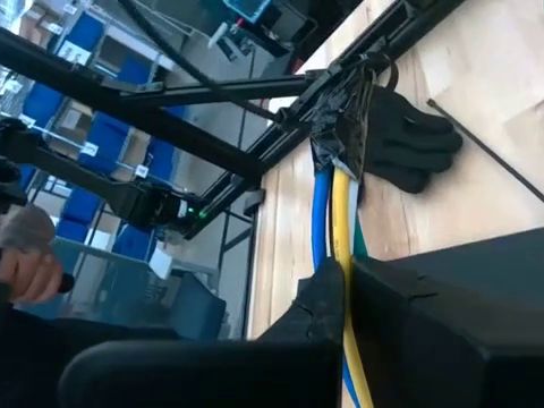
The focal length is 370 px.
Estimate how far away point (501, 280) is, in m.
0.24
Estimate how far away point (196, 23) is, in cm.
264.5
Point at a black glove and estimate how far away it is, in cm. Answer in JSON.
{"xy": [413, 137], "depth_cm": 33.4}
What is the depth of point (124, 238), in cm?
317.5
